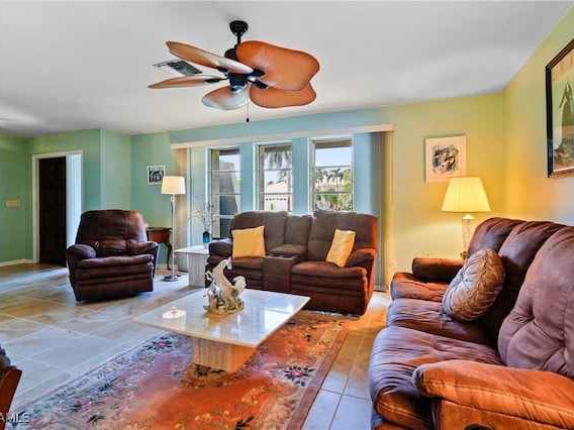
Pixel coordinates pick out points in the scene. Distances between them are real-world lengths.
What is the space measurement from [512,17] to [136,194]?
5.81 metres

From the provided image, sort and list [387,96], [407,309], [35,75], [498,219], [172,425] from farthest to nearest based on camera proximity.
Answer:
[387,96] → [35,75] → [498,219] → [407,309] → [172,425]

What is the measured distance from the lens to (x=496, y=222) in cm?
244

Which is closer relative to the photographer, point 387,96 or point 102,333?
point 102,333

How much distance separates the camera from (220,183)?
5.41 m

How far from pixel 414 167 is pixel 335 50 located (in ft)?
6.70

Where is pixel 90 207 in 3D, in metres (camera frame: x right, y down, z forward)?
(-3.42, -0.13, 5.52)

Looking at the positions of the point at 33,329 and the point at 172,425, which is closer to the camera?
the point at 172,425

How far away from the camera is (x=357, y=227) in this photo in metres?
3.80

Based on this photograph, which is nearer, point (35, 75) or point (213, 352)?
point (213, 352)

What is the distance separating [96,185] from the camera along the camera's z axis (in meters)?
5.44

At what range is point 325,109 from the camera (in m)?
4.36

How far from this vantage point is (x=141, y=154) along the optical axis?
585cm

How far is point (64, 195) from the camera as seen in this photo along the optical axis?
5991mm

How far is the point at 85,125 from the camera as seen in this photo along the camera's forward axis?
17.0 feet

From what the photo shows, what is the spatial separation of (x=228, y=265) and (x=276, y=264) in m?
1.20

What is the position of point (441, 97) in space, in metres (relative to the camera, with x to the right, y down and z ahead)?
(1.86, -1.42, 3.87)

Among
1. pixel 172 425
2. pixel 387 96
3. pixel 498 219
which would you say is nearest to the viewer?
pixel 172 425

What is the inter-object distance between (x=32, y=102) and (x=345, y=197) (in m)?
4.22

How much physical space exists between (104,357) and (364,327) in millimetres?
2161

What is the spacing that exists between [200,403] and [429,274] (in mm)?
2072

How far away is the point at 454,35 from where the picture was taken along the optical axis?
96.8 inches

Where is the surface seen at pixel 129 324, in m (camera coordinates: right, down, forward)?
(-1.48, 1.03, 2.99)
